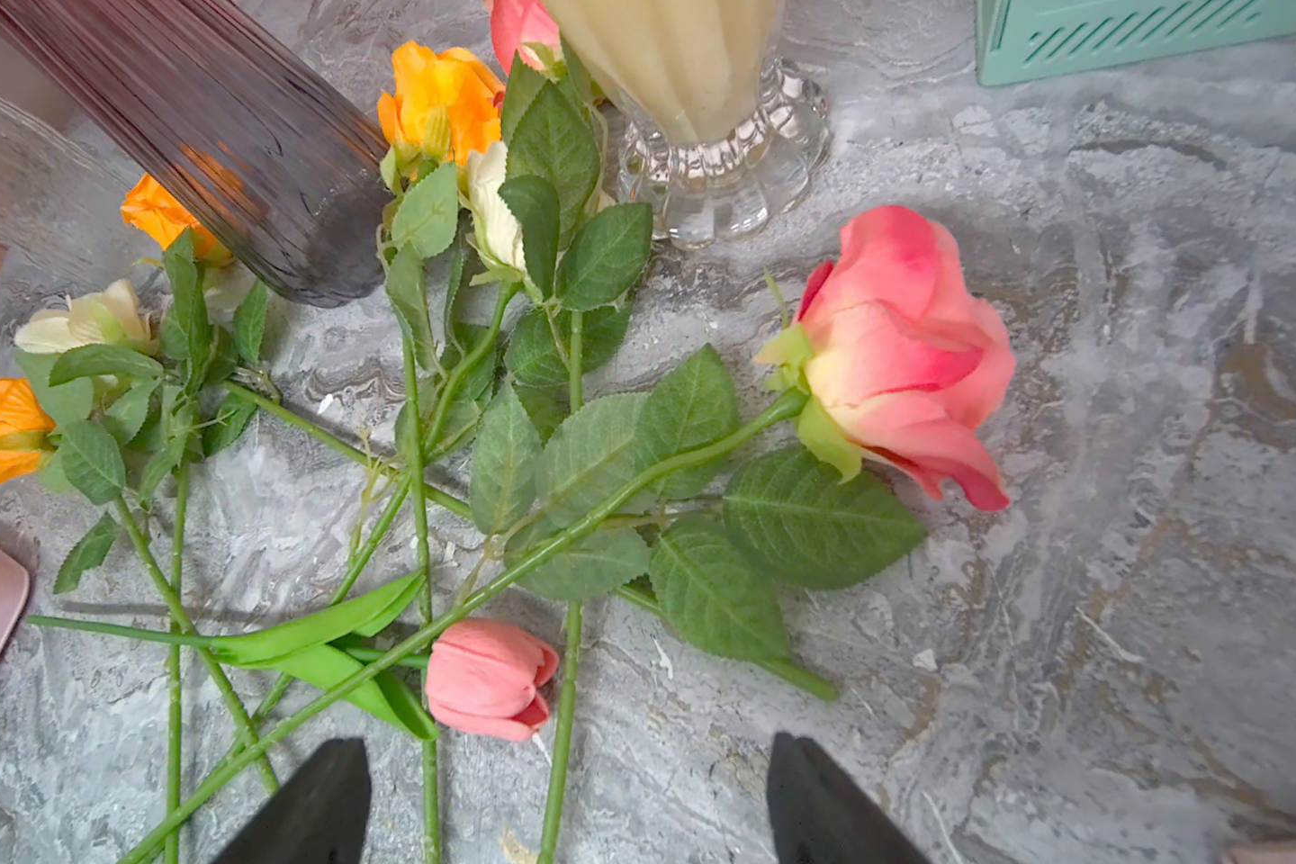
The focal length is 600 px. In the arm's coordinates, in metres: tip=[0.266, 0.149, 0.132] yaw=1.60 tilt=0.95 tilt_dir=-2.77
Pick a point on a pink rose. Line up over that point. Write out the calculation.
Pink rose: at (909, 358)
Going straight down, the gripper lands at: (735, 738)
Error right in the picture ≈ 0.067 m
Error up in the picture ≈ 0.090 m
Picture right, in the arm's axes = (cos(yaw), sin(yaw)) = (cos(1.60), sin(1.60)) = (-0.029, 1.000)
Picture up, in the arm's axes = (-sin(yaw), cos(yaw)) = (-1.000, -0.029)
Move = error right * picture right + error up * picture up = 0.067 * (-0.029, 1.000) + 0.090 * (-1.000, -0.029) = (-0.092, 0.064) m
Goal = tip + move = (0.266, 0.149) + (-0.092, 0.064) = (0.174, 0.213) m
Length of the move = sqrt((-0.092)^2 + 0.064^2) = 0.112 m
Lined up to begin with (within 0.02 m)? 0.112 >= 0.02, so no
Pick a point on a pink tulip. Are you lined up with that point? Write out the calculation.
Pink tulip: at (490, 666)
Going straight down, the gripper lands at: (735, 738)
Error right in the picture ≈ -0.075 m
Error up in the picture ≈ 0.020 m
Picture right, in the arm's axes = (cos(yaw), sin(yaw)) = (cos(1.60), sin(1.60)) = (-0.029, 1.000)
Picture up, in the arm's axes = (-sin(yaw), cos(yaw)) = (-1.000, -0.029)
Move = error right * picture right + error up * picture up = -0.075 * (-0.029, 1.000) + 0.020 * (-1.000, -0.029) = (-0.018, -0.076) m
Goal = tip + move = (0.266, 0.149) + (-0.018, -0.076) = (0.248, 0.073) m
Length of the move = sqrt((-0.018)^2 + (-0.076)^2) = 0.078 m
Lined up (within 0.02 m)? 0.078 >= 0.02, so no
